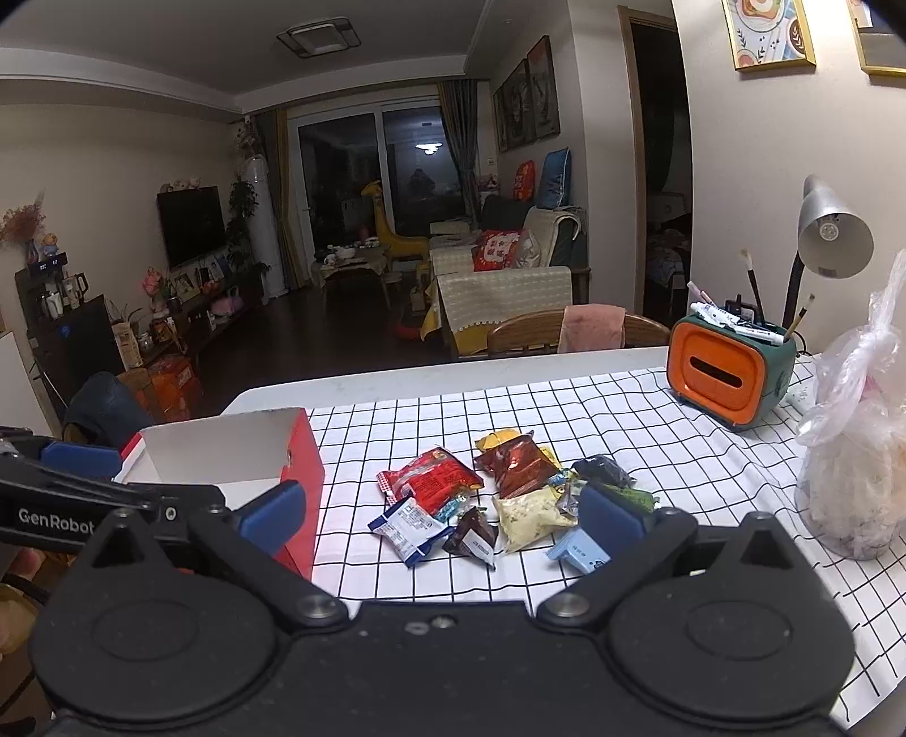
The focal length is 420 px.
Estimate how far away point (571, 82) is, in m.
1.829
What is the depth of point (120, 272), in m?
2.328
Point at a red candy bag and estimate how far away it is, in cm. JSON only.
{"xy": [435, 474], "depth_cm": 49.9}
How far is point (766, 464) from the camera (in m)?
0.457
